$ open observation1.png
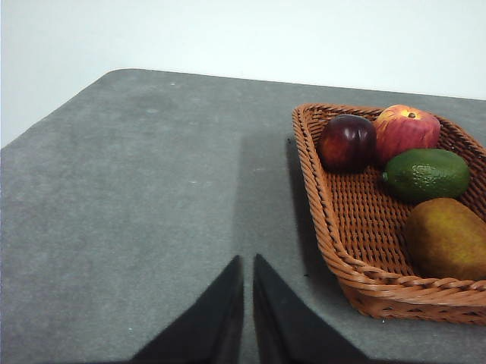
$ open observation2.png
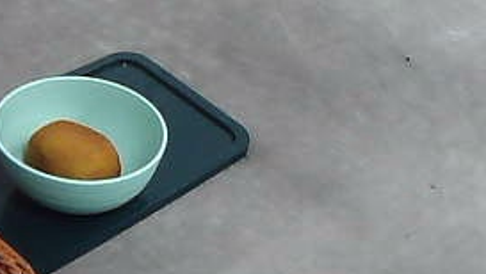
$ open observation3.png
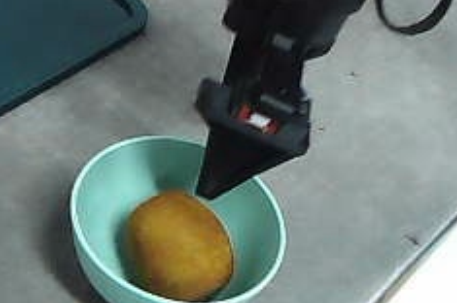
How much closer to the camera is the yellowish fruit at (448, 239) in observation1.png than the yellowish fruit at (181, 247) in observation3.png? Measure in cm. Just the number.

23.4

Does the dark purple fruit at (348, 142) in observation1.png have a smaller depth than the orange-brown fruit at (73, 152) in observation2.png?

Yes

